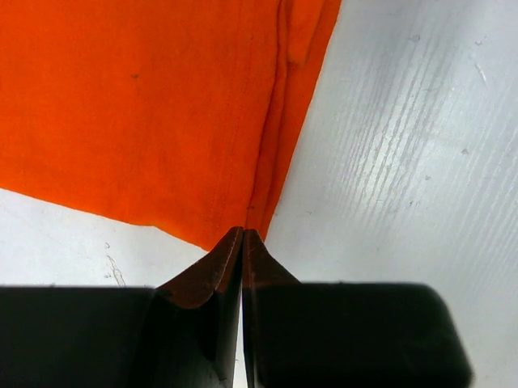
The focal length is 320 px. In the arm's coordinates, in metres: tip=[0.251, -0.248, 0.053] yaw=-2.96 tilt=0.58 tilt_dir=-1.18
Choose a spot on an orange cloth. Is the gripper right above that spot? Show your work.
Orange cloth: pixel (151, 112)
Going straight down, the gripper lands at: (252, 213)
Error right in the image ~ -0.052 m
Error up in the image ~ 0.053 m
Image right, in the arm's axes = (cos(yaw), sin(yaw)) = (cos(-2.96), sin(-2.96)) = (-0.984, -0.181)
Image up, in the arm's axes = (-sin(yaw), cos(yaw)) = (0.181, -0.984)
Move = error right * image right + error up * image up = -0.052 * (-0.984, -0.181) + 0.053 * (0.181, -0.984) = (0.061, -0.043) m
Goal = tip + move = (0.251, -0.248) + (0.061, -0.043) = (0.312, -0.291) m
Distance to move = sqrt(0.061**2 + (-0.043)**2) = 0.075 m
Lined up (within 0.02 m)? 0.075 >= 0.02, so no
